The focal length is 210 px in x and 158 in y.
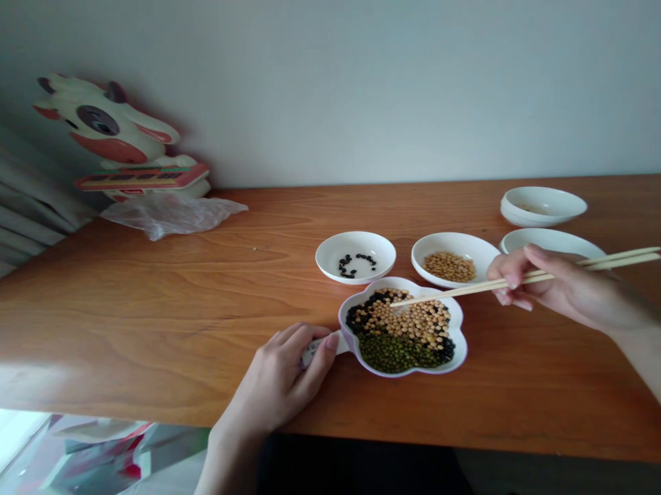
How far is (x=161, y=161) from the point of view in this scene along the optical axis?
54.4 centimetres

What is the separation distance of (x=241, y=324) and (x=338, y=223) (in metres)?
0.289

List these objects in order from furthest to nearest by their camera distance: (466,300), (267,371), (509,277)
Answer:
(466,300) → (267,371) → (509,277)

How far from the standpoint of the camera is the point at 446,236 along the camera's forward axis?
0.988ft

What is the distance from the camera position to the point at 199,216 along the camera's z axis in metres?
0.487

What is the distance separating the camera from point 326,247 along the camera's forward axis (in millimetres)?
333

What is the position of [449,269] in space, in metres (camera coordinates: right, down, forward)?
(0.181, 0.044, 0.312)

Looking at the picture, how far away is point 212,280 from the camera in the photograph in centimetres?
37.6

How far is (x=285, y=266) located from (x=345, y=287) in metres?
0.119

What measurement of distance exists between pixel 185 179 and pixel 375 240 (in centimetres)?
46.4

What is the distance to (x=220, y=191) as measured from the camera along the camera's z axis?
2.027 ft

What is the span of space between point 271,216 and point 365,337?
380 millimetres

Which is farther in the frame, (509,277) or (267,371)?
(267,371)

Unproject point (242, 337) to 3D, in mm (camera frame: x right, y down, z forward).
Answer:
(-116, 158, 292)

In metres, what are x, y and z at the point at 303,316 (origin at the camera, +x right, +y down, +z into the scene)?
(-0.037, 0.128, 0.304)

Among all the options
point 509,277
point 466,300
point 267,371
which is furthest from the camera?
point 466,300

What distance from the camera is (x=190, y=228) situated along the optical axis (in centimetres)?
49.0

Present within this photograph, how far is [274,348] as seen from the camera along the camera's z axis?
0.220 metres

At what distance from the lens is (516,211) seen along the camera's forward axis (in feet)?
1.178

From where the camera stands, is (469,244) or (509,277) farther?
(469,244)

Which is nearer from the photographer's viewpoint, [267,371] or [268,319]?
[267,371]

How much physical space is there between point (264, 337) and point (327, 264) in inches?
6.11

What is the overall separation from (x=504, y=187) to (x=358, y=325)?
555 millimetres
